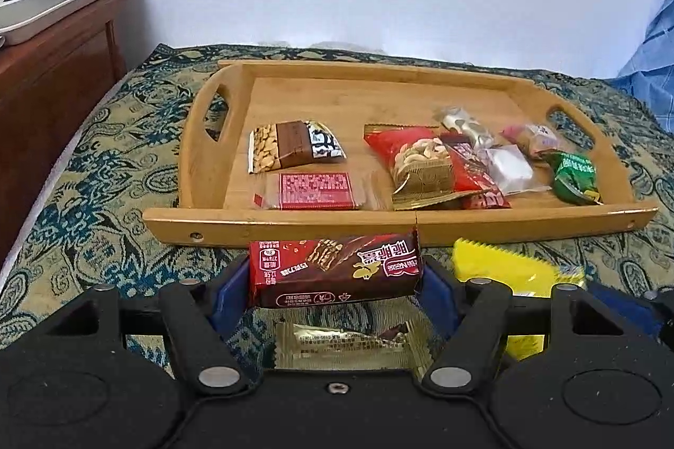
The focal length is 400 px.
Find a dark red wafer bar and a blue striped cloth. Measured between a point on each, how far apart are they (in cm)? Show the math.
Dark red wafer bar: pixel (370, 267), depth ≈ 13.1 cm
Blue striped cloth: pixel (672, 81), depth ≈ 57.5 cm
Offset in the image plane ≈ 70.3 cm
Depth offset = 57.5 − 13.1 = 44.4 cm
Total distance = √(offset in the image plane² + depth offset²) = √(70.3² + 44.4²) = 83.1 cm
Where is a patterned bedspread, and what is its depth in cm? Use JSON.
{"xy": [88, 238], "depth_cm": 23.0}
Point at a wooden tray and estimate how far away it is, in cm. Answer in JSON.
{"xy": [346, 97], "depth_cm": 39.1}
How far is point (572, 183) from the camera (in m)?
0.262
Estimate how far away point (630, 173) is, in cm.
33.5
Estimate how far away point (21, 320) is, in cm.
17.2
